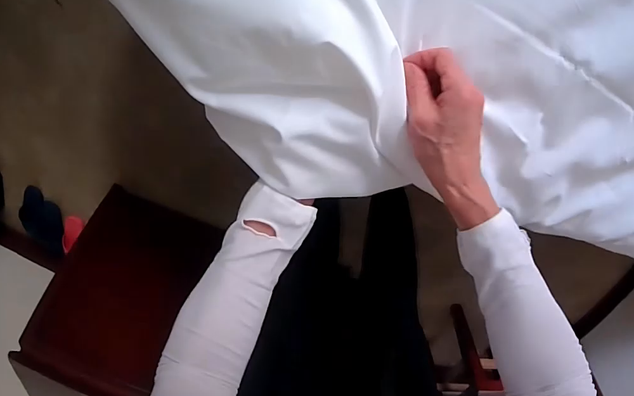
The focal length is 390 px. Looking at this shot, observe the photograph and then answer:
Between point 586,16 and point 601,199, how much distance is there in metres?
0.26

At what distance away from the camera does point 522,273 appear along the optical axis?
0.28m

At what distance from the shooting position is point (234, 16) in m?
0.26

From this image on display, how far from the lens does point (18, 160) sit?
99.5cm

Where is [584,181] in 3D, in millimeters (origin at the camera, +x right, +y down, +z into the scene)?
(332, -14, 404)

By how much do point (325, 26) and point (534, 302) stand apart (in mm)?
269

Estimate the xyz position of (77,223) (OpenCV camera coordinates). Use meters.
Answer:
(-0.824, 0.106, 1.161)

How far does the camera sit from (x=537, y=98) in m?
0.35

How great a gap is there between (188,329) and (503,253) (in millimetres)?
266

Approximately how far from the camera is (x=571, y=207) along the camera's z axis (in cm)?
43.0

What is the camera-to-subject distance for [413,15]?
11.71 inches

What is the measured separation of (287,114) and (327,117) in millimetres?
31

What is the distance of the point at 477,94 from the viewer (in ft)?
0.94

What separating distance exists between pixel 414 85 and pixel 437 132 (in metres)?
0.05

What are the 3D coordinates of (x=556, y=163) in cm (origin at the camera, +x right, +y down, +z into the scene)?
(27.5, -3.5, 38.9)

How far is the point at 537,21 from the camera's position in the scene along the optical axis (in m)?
0.30

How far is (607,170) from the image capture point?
395 mm
